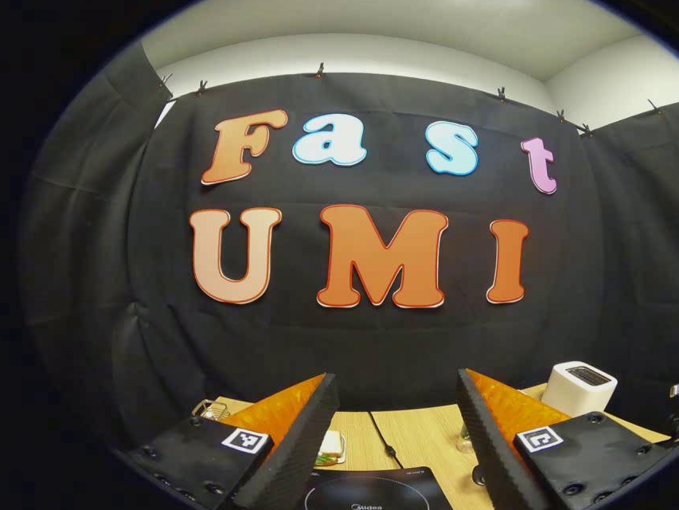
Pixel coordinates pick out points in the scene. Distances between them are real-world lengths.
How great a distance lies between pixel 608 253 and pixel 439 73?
146.7cm

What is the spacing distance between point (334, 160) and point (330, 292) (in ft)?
1.45

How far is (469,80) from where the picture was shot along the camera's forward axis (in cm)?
106.7

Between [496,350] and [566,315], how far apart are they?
0.37m

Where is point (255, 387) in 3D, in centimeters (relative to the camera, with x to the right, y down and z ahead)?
(-29.8, 47.9, 69.9)

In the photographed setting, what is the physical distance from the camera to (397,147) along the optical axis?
73.2cm

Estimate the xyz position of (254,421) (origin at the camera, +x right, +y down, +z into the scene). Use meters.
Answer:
(-0.043, 0.082, 0.086)

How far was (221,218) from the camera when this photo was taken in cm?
70.4

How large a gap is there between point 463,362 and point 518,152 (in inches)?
35.85

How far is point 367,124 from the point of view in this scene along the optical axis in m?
0.75

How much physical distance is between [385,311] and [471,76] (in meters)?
1.66

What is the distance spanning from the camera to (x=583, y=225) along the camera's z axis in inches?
27.19

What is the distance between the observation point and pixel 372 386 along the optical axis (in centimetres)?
67.4

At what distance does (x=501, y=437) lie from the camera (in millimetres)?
56

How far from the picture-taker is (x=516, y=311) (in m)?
0.67

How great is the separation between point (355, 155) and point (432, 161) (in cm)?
24.7

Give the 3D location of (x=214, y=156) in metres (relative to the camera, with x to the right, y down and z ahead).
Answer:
(-0.443, -0.371, 0.735)

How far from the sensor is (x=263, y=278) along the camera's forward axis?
0.70 meters
